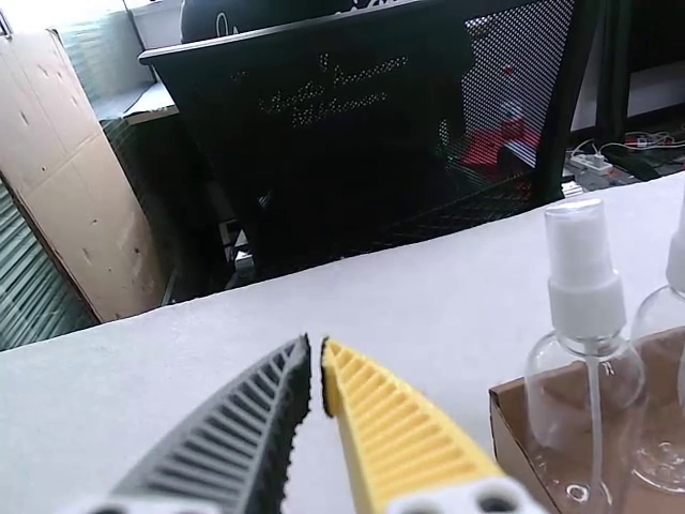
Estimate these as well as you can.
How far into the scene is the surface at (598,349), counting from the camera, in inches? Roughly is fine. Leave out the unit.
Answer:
6
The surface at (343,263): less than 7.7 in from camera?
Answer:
no
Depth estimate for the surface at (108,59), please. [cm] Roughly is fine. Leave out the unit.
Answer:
132
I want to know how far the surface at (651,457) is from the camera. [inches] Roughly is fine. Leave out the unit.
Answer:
9
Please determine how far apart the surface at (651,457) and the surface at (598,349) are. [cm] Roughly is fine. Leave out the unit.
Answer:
11
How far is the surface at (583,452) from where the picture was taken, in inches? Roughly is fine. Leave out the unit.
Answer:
7
